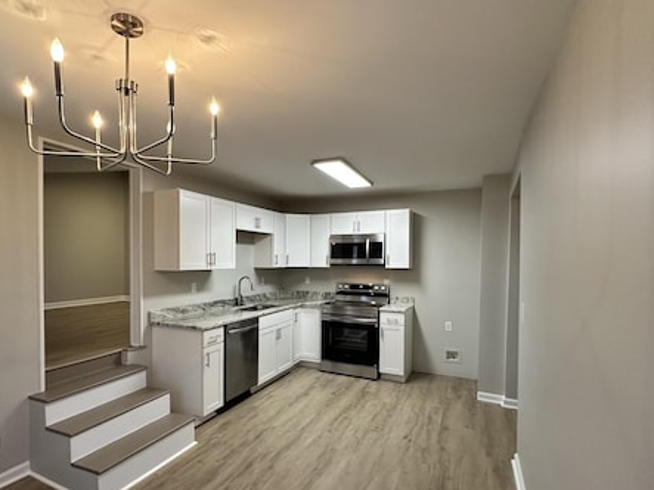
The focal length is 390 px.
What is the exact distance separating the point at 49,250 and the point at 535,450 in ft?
17.5

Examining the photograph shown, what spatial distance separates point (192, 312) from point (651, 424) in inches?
160

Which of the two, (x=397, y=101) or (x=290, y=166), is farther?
(x=290, y=166)

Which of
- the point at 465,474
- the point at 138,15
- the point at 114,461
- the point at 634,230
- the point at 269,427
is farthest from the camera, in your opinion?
the point at 269,427

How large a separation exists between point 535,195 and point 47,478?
3.71 metres

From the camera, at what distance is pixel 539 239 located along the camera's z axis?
2270 millimetres

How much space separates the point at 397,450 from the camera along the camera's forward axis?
126 inches

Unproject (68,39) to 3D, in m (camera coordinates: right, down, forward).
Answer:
(-1.15, -0.91, 1.65)

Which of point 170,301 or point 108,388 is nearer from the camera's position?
point 108,388

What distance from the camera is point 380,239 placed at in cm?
545

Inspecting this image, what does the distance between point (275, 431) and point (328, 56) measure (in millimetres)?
3025

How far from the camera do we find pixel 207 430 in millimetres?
3381

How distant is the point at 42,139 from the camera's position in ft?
8.95

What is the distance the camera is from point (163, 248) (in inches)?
146

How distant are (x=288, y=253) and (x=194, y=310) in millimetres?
1884

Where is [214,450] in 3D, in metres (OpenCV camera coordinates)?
(-0.93, 1.69, 3.00)

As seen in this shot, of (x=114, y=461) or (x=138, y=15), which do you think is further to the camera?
(x=114, y=461)

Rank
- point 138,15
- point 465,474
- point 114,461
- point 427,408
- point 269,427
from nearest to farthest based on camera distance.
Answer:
point 138,15, point 114,461, point 465,474, point 269,427, point 427,408

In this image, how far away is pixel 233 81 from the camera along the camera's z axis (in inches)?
84.1

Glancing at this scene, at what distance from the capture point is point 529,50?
1.97m

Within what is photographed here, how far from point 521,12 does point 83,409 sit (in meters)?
3.56

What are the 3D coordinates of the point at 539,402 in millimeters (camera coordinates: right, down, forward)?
(1055, 806, 2095)

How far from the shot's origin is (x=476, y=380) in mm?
5263
